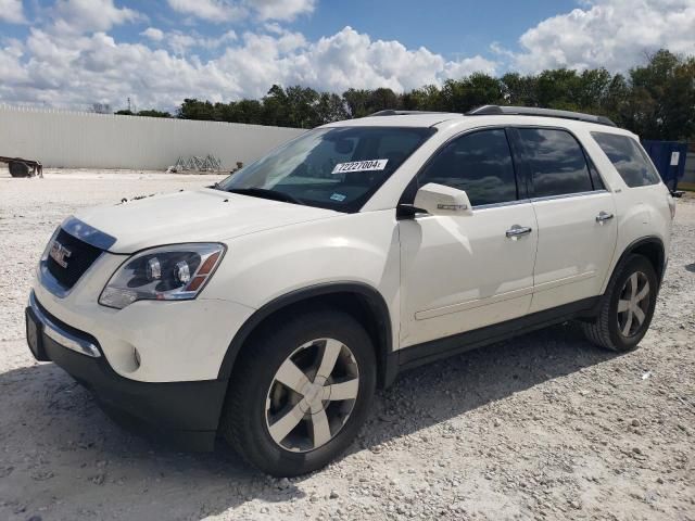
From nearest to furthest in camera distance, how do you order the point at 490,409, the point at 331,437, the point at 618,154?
the point at 331,437 < the point at 490,409 < the point at 618,154

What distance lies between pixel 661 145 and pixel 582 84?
32039mm

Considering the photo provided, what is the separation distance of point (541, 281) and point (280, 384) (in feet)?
6.31

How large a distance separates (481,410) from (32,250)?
233 inches

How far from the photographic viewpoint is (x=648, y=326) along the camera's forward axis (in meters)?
5.13

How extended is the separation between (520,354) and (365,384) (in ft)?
6.97

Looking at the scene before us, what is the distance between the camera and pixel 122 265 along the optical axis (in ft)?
8.39

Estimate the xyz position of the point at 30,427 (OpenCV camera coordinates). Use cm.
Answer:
(-171, 90, 323)

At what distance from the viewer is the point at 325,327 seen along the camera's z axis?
2805 mm

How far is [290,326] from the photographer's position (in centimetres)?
270

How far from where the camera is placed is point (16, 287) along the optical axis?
5.65 metres

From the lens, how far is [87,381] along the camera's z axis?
263 centimetres

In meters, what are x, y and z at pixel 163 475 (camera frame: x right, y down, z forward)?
(-0.89, 1.04, 2.88)

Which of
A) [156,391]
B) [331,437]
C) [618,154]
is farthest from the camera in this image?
[618,154]

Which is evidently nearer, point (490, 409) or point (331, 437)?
point (331, 437)

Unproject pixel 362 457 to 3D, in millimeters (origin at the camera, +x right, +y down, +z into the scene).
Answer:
(77, 1039, 3158)

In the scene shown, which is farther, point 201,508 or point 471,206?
point 471,206

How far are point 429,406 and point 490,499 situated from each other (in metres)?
0.97

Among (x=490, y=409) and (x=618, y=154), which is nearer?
(x=490, y=409)

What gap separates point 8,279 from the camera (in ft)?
19.3

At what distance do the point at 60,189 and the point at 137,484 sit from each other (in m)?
15.8

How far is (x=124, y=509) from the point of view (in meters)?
2.61

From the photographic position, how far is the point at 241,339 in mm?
2551
